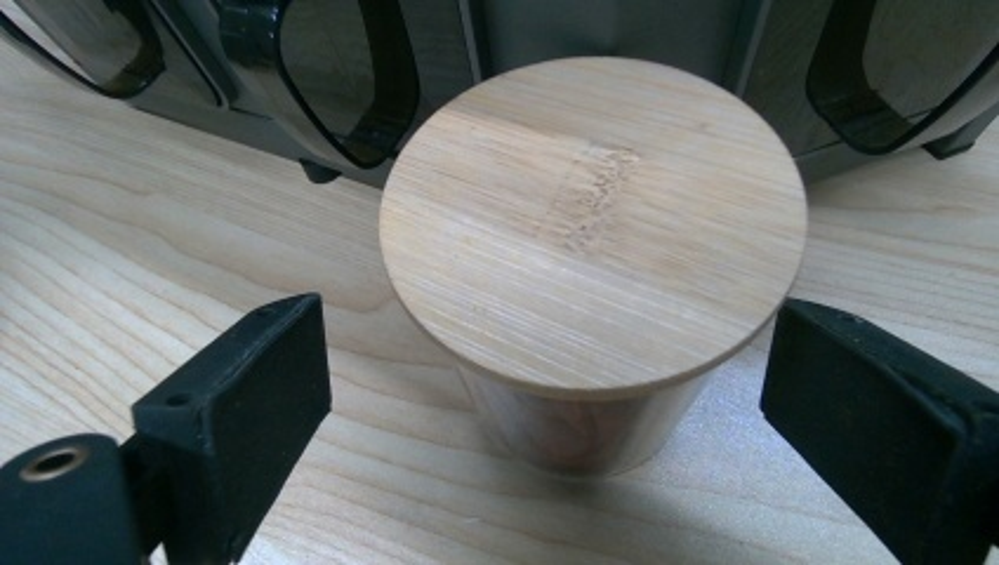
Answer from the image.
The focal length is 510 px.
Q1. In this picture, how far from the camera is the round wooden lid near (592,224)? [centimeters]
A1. 7.9

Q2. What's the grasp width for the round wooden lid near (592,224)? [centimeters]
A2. 6.5

